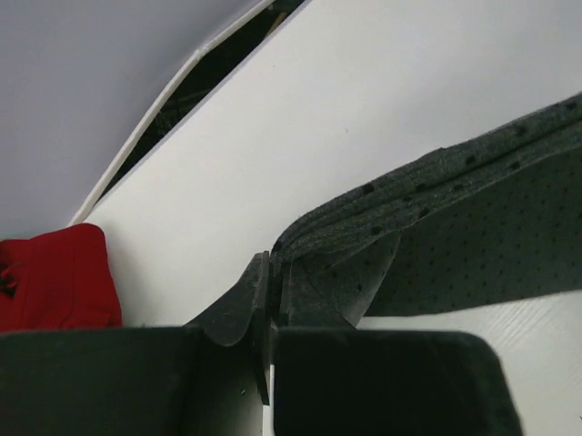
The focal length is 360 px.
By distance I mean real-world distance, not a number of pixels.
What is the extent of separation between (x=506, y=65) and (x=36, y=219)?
0.69 m

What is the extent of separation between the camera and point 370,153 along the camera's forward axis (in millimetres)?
481

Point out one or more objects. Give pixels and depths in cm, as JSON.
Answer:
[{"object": "red skirt", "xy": [55, 277], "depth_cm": 44.2}]

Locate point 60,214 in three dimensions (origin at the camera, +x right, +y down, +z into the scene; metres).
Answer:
(-0.352, -0.013, 0.533)

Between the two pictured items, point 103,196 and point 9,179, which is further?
point 103,196

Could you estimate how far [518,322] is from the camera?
0.41 m

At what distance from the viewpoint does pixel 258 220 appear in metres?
0.49

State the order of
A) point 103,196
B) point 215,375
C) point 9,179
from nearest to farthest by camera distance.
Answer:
point 215,375 → point 9,179 → point 103,196

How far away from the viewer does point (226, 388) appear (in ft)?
0.18

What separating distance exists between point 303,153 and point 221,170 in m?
0.12

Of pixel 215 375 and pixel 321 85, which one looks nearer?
pixel 215 375

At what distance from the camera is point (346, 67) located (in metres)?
0.51

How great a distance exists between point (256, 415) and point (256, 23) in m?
0.62

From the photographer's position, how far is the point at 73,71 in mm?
419

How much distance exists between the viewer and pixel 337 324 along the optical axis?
0.08 m

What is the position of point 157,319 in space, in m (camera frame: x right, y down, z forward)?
(-0.185, 0.131, 0.482)

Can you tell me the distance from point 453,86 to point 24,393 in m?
0.55

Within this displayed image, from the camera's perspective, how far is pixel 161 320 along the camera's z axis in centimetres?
48.1
